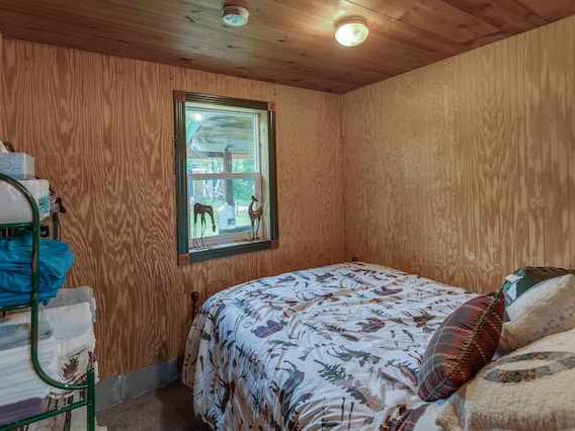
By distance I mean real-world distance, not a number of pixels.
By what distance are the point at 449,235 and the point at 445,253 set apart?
0.50 ft

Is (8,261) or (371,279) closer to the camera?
(8,261)

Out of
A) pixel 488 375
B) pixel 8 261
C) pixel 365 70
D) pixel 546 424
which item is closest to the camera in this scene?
pixel 546 424

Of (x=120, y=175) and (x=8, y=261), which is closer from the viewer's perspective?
(x=8, y=261)

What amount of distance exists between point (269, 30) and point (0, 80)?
160 cm

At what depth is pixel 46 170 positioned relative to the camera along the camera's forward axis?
83.1 inches

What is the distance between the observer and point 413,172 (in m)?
2.91

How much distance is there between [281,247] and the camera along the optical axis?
3.17 m

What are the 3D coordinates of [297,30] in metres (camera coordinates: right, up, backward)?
(0.06, 1.12, -2.06)

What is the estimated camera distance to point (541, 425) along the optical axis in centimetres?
70

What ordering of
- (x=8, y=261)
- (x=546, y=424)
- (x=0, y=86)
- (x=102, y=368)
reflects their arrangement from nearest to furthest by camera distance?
(x=546, y=424), (x=8, y=261), (x=0, y=86), (x=102, y=368)

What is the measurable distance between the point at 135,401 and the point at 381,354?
1.86m

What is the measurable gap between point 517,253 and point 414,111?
135 centimetres

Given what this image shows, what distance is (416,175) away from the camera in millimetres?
2888

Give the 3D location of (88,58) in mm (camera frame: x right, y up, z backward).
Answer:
(-1309, 1036, -2213)

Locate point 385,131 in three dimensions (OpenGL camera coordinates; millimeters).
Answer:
(891, 772, -3113)

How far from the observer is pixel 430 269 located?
2.83 m

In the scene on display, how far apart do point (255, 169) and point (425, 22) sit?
1736mm

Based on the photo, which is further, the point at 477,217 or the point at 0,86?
the point at 477,217

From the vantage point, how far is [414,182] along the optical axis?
2.91 meters

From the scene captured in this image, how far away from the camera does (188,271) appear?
2.64 m

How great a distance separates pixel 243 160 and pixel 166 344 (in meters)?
1.65

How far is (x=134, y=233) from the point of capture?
7.84 ft
